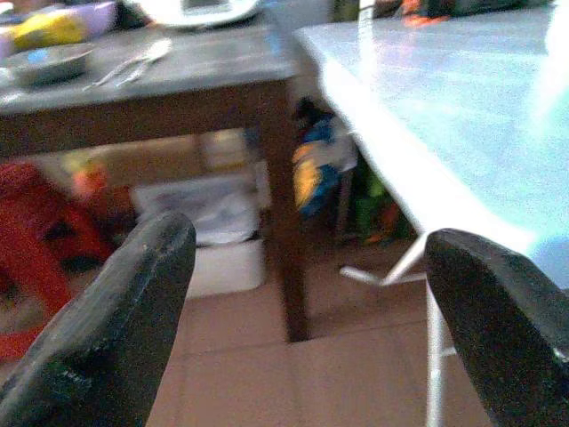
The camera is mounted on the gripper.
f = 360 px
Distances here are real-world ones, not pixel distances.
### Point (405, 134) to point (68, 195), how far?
Best guess: 949 mm.

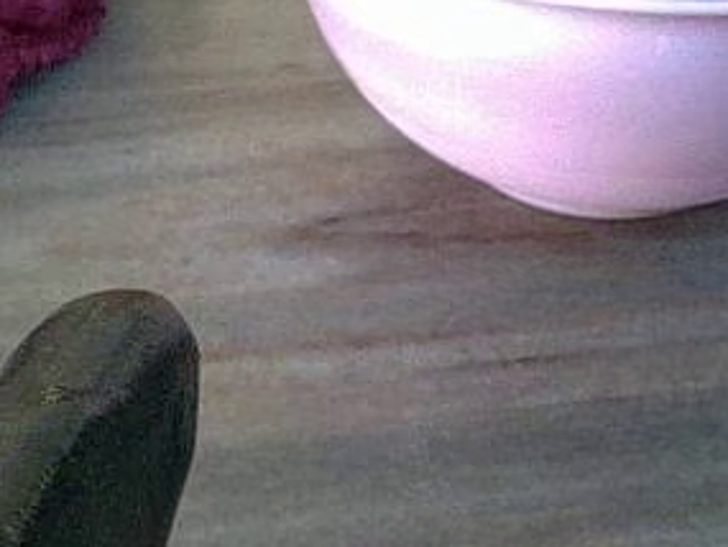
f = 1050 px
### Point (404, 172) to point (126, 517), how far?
Best guess: 163 mm.

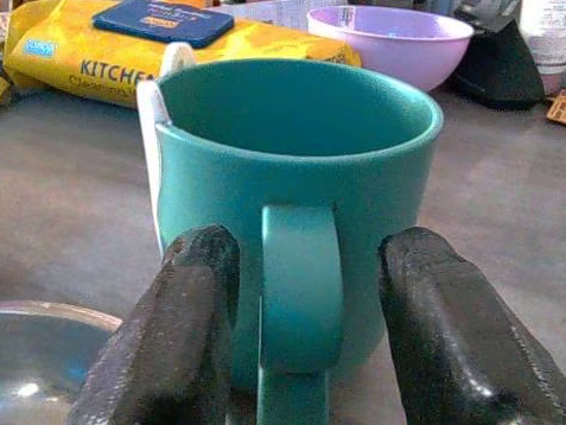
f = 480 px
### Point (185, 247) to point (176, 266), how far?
Best guess: 11 mm.

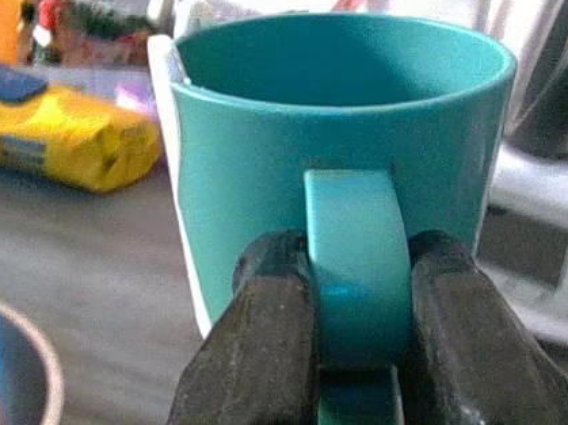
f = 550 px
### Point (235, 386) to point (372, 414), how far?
Best guess: 32 mm.

